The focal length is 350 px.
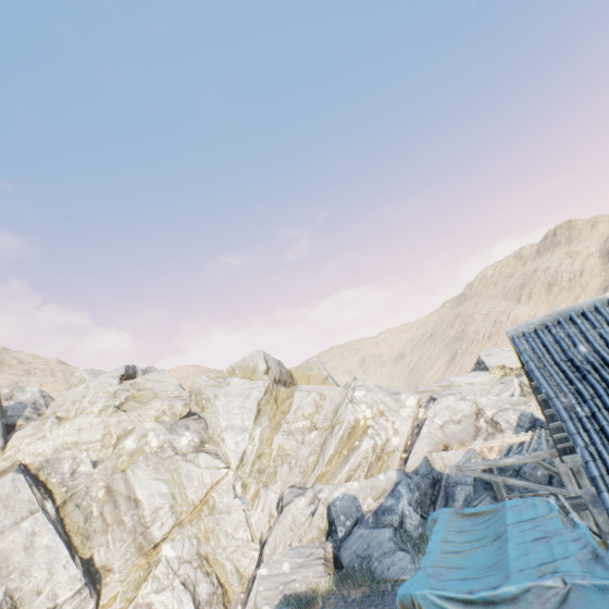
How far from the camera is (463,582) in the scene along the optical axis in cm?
506

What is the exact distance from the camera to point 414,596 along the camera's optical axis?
5.05m

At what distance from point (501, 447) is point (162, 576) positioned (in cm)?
1936

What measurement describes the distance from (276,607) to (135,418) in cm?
1929

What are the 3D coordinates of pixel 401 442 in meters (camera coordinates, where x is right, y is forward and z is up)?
(5.38, 18.82, -7.71)

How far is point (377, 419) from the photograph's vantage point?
2035cm

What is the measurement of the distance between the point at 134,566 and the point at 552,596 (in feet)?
76.7

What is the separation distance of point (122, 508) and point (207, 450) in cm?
604

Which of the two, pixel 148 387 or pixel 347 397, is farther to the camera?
pixel 148 387

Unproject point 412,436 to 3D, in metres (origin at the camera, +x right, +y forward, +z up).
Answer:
(6.32, 19.90, -7.83)

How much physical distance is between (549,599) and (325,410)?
64.4 ft

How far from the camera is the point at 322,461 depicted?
1969 centimetres

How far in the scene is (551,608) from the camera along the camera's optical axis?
4277 mm

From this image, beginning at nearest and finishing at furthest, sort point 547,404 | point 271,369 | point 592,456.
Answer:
point 592,456, point 547,404, point 271,369

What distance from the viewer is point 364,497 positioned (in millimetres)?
16274

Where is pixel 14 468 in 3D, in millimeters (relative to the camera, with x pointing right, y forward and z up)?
(-18895, 22267, -10795)

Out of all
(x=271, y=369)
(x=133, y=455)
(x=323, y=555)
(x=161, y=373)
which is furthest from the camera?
(x=161, y=373)

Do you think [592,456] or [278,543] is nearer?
[592,456]

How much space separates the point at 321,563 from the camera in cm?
1356

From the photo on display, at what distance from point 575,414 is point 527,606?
2638 mm

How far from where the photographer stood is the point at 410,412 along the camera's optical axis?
795 inches

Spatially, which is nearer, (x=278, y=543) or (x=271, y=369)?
(x=278, y=543)

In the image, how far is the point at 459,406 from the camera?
64.5ft
